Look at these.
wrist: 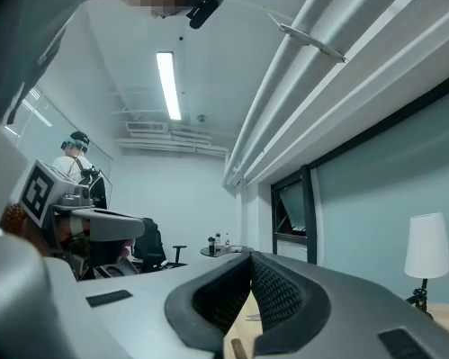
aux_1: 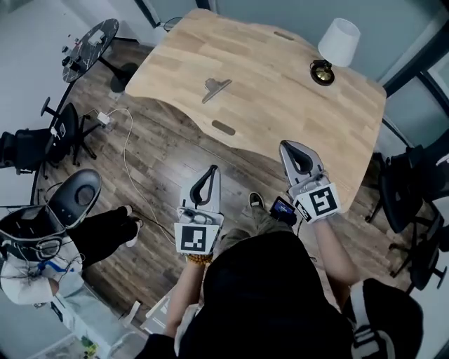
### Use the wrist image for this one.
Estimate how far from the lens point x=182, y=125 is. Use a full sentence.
Point x=182, y=125 has a depth from the camera of 2.96 meters.

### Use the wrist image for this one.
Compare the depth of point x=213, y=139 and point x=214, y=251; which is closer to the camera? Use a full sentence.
Of point x=213, y=139 and point x=214, y=251, the camera is closer to point x=214, y=251.

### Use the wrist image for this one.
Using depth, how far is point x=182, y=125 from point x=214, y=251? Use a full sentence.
distance from point x=182, y=125 to point x=214, y=251 is roughly 2.62 meters

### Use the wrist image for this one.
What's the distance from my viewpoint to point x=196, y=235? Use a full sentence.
The depth of point x=196, y=235 is 2.75 meters.

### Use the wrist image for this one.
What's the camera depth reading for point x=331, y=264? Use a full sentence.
The camera's distance to point x=331, y=264 comes out to 0.92 meters.

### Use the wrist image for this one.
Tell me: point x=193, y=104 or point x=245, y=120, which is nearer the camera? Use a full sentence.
Comparing point x=193, y=104 and point x=245, y=120, the smaller distance from the camera belongs to point x=245, y=120.

